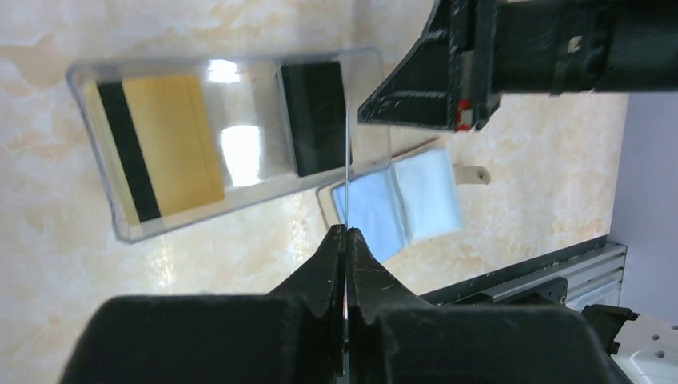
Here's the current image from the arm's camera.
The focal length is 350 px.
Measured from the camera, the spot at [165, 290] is 273 millimeters away.
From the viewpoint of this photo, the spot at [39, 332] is 237 millimeters away.
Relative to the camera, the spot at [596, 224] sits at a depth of 603 millimeters.
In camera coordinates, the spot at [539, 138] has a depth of 479 millimeters.
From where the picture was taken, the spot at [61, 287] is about 239 millimeters away.
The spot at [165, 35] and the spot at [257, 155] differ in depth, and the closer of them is the spot at [165, 35].
